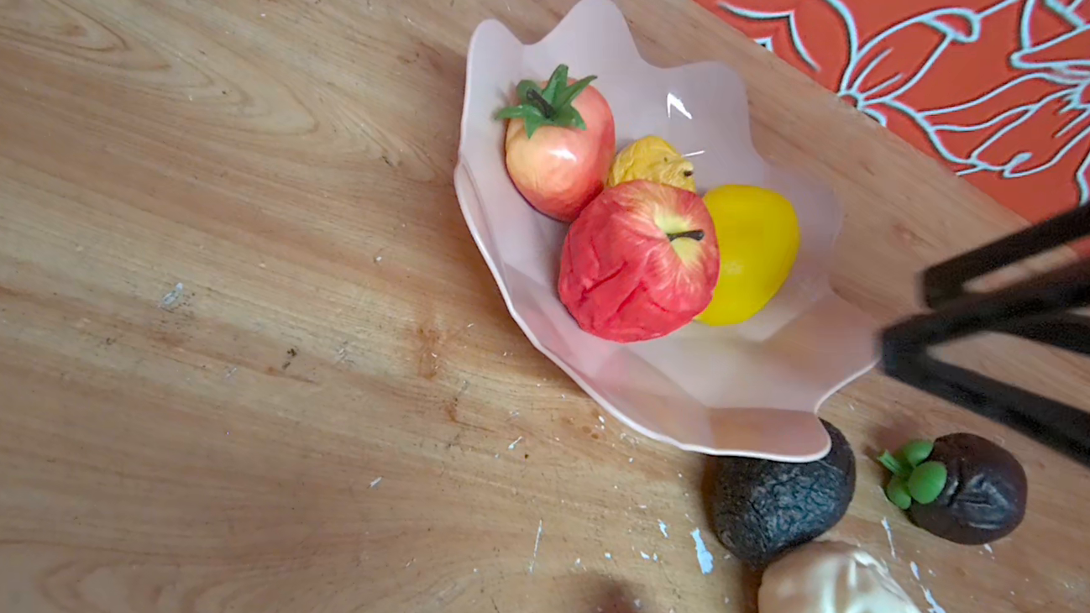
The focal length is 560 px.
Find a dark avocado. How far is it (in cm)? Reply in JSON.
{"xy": [777, 505], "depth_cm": 26.2}
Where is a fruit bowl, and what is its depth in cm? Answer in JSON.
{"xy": [721, 390], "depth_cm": 29.6}
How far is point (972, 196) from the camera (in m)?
0.614
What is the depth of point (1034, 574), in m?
0.392
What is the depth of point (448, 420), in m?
0.251
